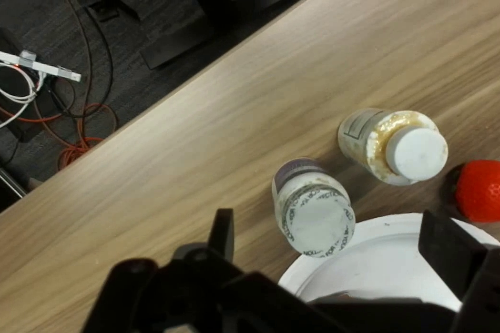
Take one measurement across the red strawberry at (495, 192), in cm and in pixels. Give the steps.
True span ~ 4.2 cm
Opposite edges: (495, 160), (495, 222)
Apparent span = 222 - 160 = 62 px
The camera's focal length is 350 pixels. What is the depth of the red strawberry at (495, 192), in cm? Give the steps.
Distance = focal length * true span / apparent span = 350 * 4.2 / 62 = 23.7 cm
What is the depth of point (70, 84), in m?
1.286
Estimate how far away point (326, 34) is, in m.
0.249
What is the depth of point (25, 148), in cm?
133.7
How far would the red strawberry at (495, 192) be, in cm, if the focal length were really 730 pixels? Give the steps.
Distance = focal length * true span / apparent span = 730 * 4.2 / 62 = 49.5 cm
